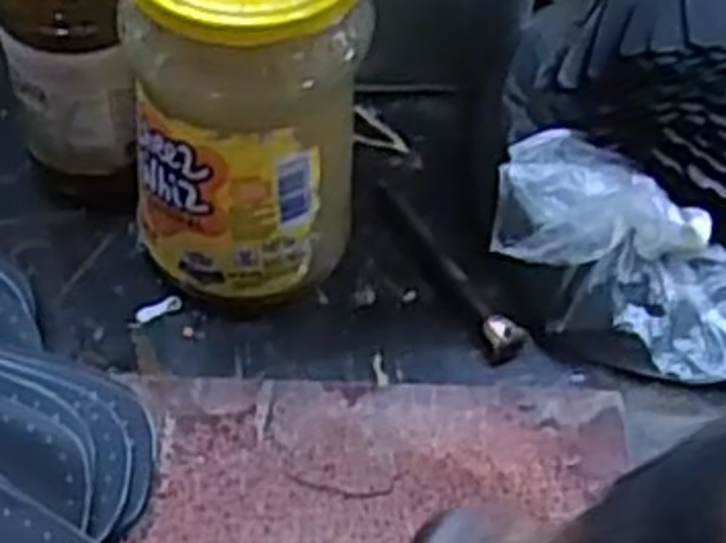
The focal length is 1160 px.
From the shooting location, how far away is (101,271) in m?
0.436

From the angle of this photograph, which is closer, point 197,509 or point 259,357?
point 197,509

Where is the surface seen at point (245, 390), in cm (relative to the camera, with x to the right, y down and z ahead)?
(-3.9, 4.0, 38.3)

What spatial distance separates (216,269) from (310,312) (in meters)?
0.044

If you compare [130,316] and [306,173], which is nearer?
[306,173]

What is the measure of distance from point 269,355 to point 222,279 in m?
0.032

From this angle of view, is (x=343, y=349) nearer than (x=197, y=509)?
No

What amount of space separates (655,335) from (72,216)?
22.3 cm

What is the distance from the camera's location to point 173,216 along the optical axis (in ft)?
1.306

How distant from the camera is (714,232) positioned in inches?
16.57

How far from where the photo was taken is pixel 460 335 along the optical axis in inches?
16.83

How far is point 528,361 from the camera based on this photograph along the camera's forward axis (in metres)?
0.425

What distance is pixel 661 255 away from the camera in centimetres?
41.4

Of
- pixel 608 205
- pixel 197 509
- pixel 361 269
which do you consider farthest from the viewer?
pixel 361 269

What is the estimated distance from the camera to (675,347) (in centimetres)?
40.8

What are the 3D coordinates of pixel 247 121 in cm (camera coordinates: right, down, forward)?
(-3.6, -4.6, 35.9)

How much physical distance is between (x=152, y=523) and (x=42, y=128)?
0.161 meters

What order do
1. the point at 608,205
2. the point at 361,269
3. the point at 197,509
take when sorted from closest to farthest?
1. the point at 197,509
2. the point at 608,205
3. the point at 361,269

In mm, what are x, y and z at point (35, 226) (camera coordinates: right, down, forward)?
(-128, -18, 448)

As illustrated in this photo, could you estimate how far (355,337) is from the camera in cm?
42.7

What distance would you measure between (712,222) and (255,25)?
175mm

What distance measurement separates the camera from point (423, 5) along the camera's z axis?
0.480 metres

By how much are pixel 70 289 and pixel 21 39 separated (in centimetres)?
9.2
